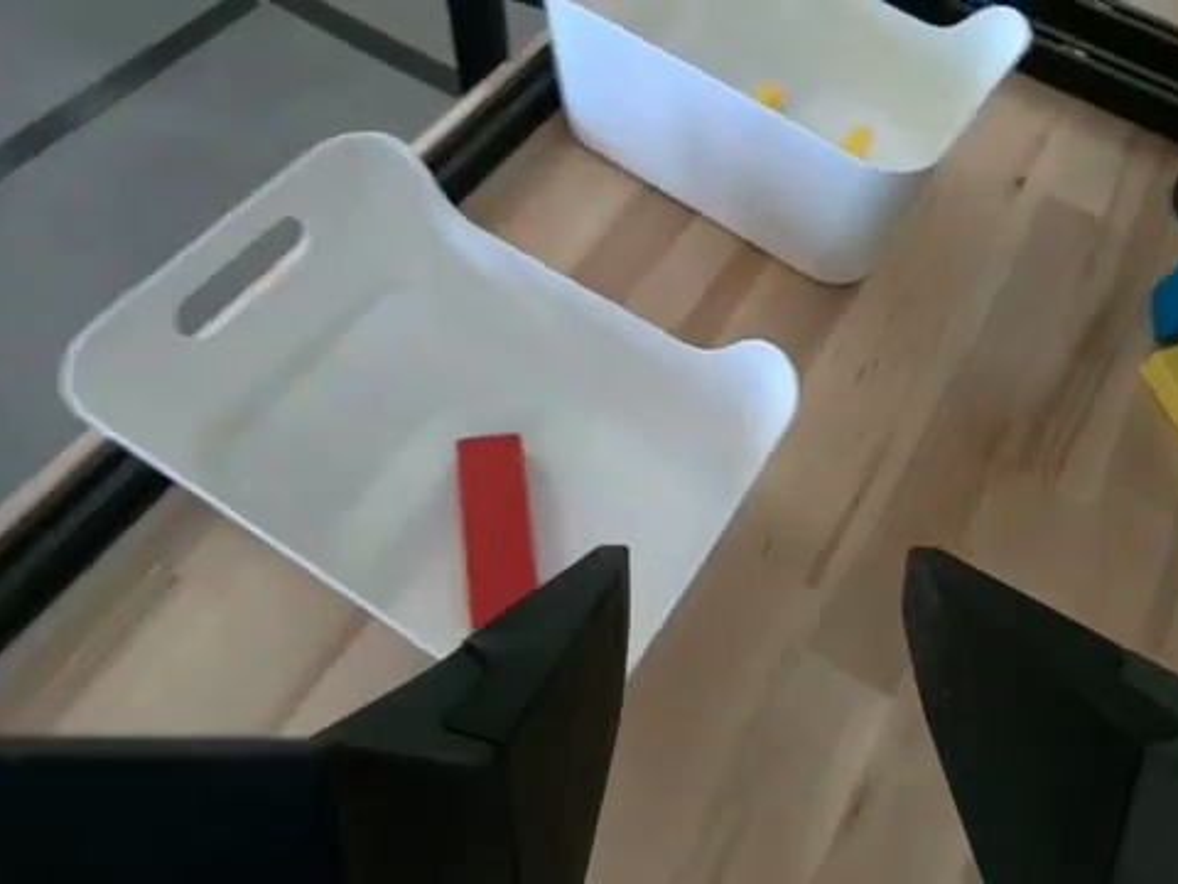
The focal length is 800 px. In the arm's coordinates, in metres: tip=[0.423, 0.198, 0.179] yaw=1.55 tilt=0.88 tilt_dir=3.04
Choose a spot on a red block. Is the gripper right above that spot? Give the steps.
Red block: pixel (492, 462)
Going straight down, the gripper lands at: (688, 778)
Gap right in the image ≈ -0.077 m
Gap up in the image ≈ 0.107 m
Image right, in the arm's axes = (cos(yaw), sin(yaw)) = (cos(1.55), sin(1.55)) = (0.021, 1.000)
Image up, in the arm's axes = (-sin(yaw), cos(yaw)) = (-1.000, 0.021)
Move = gap right · image right + gap up · image up = -0.077 · (0.021, 1.000) + 0.107 · (-1.000, 0.021) = (-0.109, -0.075) m
Target = tip + move = (0.423, 0.198) + (-0.109, -0.075) = (0.314, 0.123) m
Length of the move = √((-0.109)² + (-0.075)²) = 0.132 m
Lined up (within 0.02 m)? 0.132 ≥ 0.02, so no
